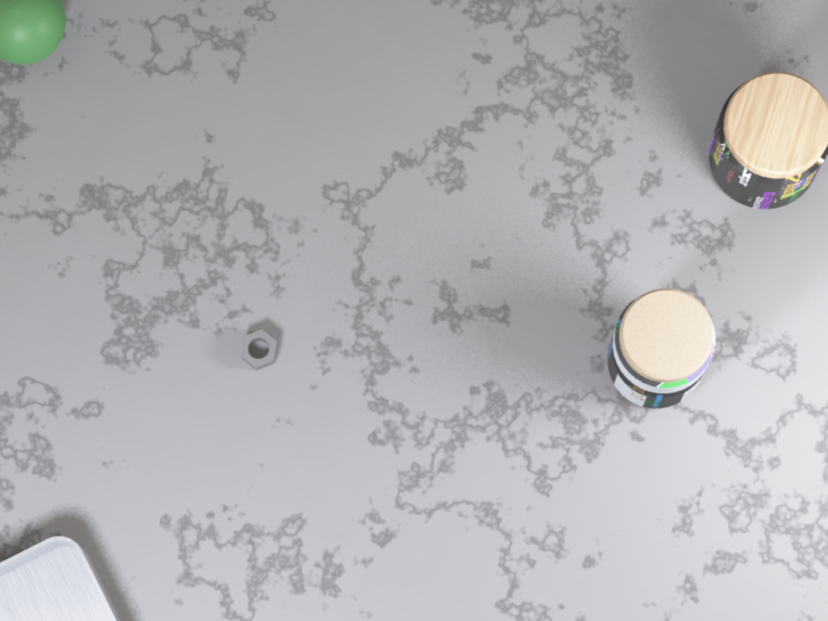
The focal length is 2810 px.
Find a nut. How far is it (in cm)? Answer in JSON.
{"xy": [254, 339], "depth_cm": 211.9}
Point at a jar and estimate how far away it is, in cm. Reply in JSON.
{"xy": [769, 141], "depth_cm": 205.2}
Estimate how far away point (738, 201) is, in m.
2.139
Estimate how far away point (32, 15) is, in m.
2.117
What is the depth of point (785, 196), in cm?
210.6
